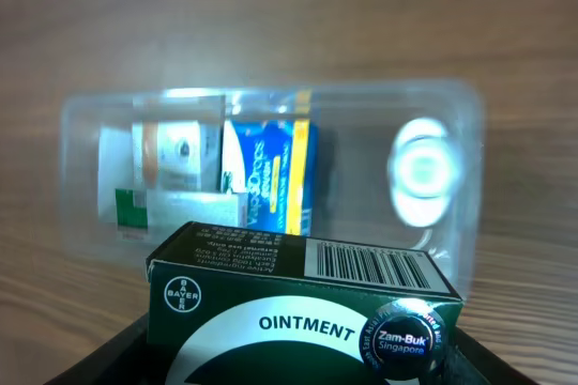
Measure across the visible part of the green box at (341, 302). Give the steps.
Actual size ≈ 6.4 cm
Edge pixels: (150, 303), (463, 302)
Size in pixels = √((463 − 150)² + (303 − 302)²) = 313 px
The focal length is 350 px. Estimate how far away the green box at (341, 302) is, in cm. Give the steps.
Distance from the camera = focal length × actual size / size in pixels = 350 × 6.4 / 313 = 7.2 cm
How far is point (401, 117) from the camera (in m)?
0.29
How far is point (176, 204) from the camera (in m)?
0.29
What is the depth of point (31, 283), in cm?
45.1
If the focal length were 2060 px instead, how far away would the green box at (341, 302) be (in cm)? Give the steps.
Distance from the camera = focal length × actual size / size in pixels = 2060 × 6.4 / 313 = 42.1 cm
